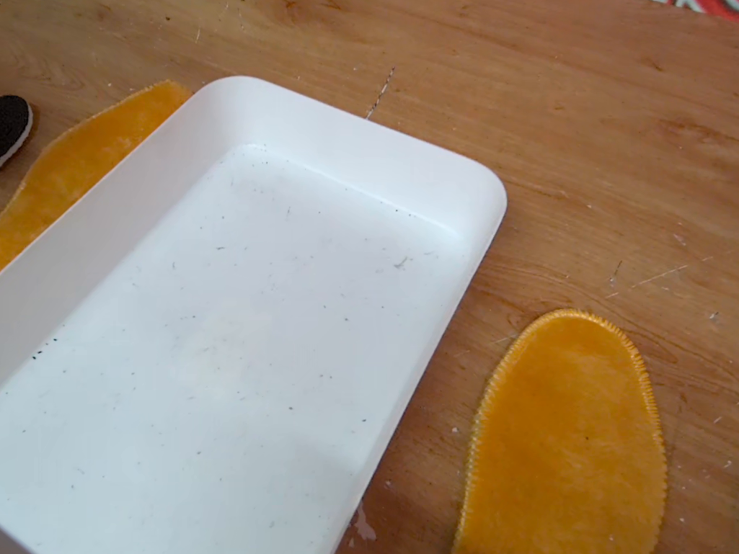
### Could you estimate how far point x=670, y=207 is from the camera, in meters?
Depth: 0.32 m.

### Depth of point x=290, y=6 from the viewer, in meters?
About 0.44 m.

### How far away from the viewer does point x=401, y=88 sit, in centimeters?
Roughly 38 cm from the viewpoint.

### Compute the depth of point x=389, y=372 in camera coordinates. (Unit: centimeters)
It's 24 cm away.

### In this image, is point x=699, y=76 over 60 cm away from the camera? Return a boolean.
False

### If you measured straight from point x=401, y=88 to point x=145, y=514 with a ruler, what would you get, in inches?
About 12 in apart.

